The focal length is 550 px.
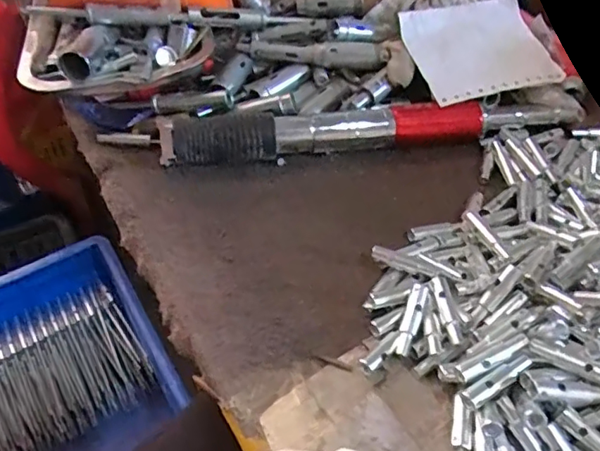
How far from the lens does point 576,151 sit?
20.01 inches

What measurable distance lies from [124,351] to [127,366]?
18mm

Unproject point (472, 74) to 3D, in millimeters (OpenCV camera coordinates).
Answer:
(172, -151, 549)

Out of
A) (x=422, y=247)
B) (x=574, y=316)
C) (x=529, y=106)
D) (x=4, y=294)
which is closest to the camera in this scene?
(x=574, y=316)

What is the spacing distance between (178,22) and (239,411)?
1.230 ft

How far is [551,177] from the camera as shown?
486mm

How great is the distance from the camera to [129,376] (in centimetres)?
64.2

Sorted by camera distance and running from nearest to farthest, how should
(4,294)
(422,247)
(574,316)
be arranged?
1. (574,316)
2. (422,247)
3. (4,294)

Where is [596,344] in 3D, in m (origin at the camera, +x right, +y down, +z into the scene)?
(0.185, 0.074, 0.342)

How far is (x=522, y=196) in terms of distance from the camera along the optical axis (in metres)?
0.47

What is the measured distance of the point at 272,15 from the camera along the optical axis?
0.58m

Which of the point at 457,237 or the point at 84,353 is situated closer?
the point at 457,237

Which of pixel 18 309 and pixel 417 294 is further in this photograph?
pixel 18 309

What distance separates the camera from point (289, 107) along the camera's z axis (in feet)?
1.71

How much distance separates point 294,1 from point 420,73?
16.0 centimetres

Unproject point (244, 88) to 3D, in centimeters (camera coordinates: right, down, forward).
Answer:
(-5.6, -14.0, 56.1)

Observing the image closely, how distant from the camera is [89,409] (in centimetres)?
62.7

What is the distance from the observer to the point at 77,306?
649 mm

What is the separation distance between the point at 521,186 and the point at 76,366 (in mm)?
522

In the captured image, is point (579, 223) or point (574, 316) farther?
point (579, 223)

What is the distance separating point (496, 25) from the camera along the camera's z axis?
1.888 ft

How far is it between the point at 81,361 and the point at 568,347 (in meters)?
0.53

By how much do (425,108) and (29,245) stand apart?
68.0 cm
